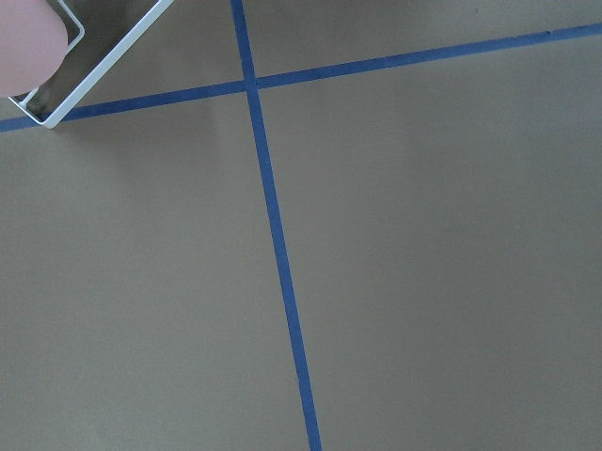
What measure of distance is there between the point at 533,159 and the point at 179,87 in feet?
1.021

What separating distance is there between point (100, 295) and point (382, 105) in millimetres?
286

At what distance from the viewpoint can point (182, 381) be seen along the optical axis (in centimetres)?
36.5

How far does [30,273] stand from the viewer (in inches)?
14.17

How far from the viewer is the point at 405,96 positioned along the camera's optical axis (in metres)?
0.377

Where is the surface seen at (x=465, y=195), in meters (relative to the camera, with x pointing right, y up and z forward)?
(0.141, 0.028, 0.378)

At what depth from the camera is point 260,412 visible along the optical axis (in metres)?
0.367

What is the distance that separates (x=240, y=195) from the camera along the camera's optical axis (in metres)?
0.369

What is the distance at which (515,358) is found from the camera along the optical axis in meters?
0.378

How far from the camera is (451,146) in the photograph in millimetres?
378

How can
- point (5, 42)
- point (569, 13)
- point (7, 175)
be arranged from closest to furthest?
point (5, 42)
point (7, 175)
point (569, 13)

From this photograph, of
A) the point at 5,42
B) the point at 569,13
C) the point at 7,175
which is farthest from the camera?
the point at 569,13

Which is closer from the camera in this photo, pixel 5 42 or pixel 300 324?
pixel 5 42

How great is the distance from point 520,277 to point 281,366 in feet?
0.721

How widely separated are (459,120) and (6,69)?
0.341 m

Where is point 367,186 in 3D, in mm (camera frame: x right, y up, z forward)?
(56, 36, 375)

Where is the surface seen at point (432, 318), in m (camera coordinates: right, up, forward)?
(0.112, -0.077, 0.375)

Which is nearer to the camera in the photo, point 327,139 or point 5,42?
point 5,42

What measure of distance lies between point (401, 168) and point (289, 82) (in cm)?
12.1

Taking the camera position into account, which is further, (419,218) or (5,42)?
(419,218)

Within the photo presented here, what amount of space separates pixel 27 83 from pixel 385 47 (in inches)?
10.84

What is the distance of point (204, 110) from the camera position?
0.369 m

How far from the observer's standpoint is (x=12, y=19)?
26.5 centimetres
